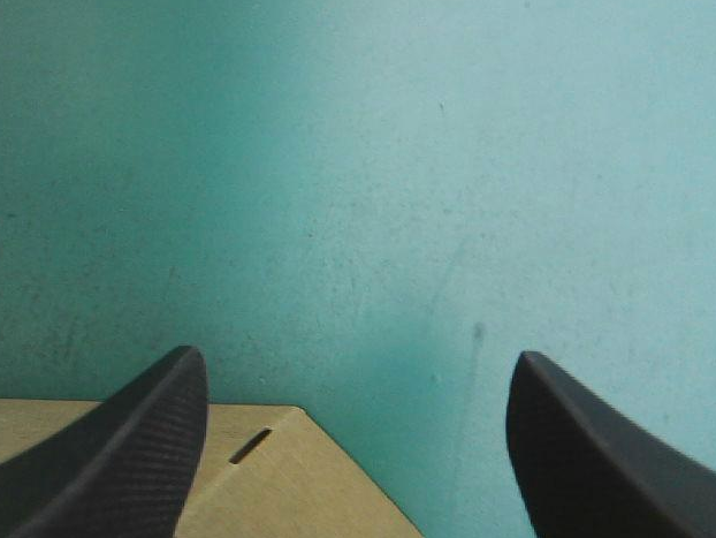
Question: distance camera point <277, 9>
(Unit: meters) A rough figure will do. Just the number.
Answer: 0.38

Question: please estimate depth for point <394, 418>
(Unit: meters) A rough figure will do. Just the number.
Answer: 0.34

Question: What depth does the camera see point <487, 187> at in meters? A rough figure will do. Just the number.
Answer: 0.35

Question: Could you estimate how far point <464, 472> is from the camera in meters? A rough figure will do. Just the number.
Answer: 0.33

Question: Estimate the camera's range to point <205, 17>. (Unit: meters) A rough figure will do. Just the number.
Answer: 0.38

